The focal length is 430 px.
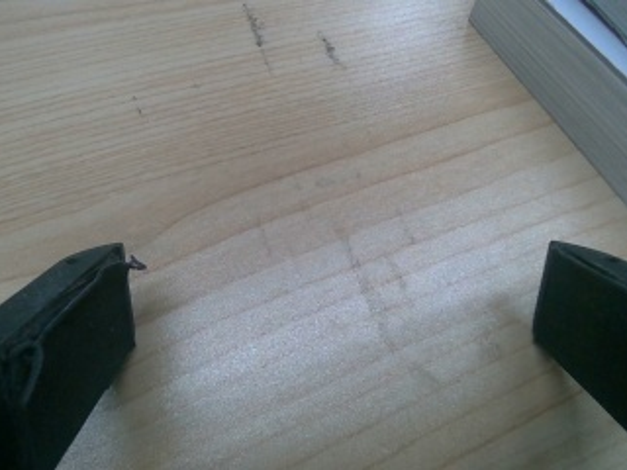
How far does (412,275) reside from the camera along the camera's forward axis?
106 mm

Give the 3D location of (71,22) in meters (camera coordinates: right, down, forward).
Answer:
(-0.084, -0.074, 0.141)

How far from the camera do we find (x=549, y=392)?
3.74 inches

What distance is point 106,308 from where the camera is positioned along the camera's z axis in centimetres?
7.5

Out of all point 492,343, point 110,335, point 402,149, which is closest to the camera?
point 110,335

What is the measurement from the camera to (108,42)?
138 millimetres

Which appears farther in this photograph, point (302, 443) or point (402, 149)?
point (402, 149)

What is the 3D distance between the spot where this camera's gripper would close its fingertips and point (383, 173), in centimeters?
3.0

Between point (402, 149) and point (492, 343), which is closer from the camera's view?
point (492, 343)

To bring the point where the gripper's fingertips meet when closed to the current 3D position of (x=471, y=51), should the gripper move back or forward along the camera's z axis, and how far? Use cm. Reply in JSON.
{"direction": "forward", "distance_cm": 2.7}

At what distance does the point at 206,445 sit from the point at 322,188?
6.8cm

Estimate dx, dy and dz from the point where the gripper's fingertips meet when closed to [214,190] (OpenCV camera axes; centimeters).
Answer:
(-3.0, -1.9, 0.0)

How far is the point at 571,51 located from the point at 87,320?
0.13 meters

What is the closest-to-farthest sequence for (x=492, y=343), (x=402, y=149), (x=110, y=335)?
(x=110, y=335), (x=492, y=343), (x=402, y=149)

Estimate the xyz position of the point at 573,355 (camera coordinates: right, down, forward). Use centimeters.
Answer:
(4.8, 2.2, 8.1)

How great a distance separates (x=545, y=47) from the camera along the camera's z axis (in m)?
0.12

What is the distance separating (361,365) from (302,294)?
0.069 feet

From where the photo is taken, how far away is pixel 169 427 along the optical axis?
0.09 m

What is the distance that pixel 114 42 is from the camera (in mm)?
138

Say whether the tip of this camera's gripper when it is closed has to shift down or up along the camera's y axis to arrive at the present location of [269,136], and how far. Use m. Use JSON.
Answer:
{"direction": "up", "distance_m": 0.036}

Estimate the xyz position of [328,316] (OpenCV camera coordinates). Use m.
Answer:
(0.003, 0.019, 0.100)

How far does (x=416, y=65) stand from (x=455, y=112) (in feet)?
0.07

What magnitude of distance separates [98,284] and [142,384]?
3.1cm

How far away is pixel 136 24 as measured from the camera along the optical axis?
0.14 m

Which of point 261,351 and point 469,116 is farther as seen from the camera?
point 469,116

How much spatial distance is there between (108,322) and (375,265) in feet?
0.20

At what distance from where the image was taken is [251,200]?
0.371 ft
